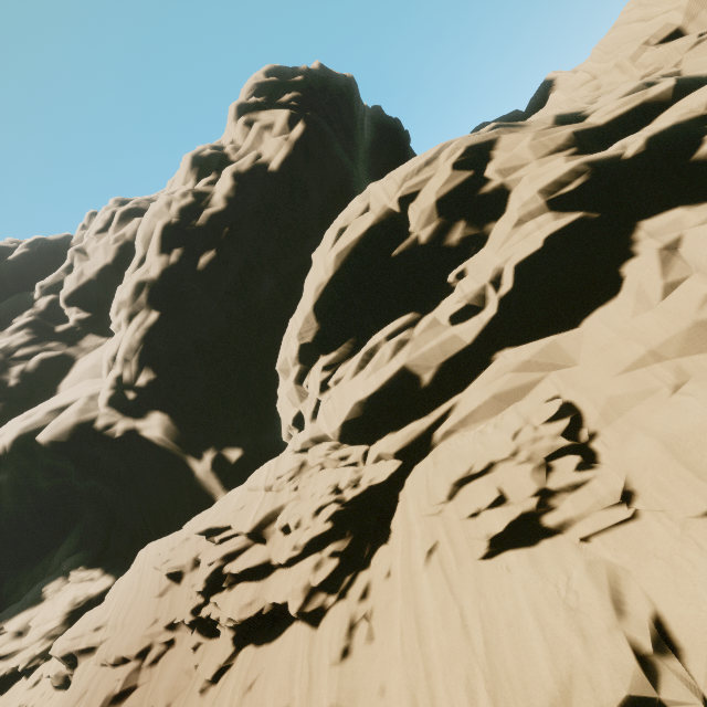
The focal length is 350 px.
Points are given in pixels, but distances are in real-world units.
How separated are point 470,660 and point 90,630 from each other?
63.7ft

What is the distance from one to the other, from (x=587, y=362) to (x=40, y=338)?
187 ft

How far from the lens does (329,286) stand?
1590 centimetres

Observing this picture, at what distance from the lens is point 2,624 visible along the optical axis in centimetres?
2308

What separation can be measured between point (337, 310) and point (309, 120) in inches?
990

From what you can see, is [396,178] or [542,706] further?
[396,178]

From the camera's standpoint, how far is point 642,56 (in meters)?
20.0

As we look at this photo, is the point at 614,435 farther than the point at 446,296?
No

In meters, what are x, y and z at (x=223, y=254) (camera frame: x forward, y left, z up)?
(29.78, 10.94, 8.33)

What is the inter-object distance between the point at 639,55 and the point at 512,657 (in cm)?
2948

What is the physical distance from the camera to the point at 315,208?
32.3 m

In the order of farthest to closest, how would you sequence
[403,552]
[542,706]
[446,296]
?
[446,296] → [403,552] → [542,706]

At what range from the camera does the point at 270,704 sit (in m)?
8.66

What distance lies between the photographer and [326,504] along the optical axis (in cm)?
1207

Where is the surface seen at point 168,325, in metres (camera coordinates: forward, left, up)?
(29.77, 15.58, 2.37)

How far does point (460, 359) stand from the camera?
1312 cm

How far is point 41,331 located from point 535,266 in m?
56.0

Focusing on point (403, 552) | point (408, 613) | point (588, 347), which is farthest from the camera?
point (588, 347)

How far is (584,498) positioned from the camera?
825 centimetres

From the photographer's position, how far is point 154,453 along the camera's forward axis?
27.0 m

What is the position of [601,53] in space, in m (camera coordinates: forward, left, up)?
(23.34, -16.38, 19.81)

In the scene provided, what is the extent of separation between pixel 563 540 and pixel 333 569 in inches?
247

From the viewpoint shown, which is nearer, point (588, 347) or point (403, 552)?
point (403, 552)
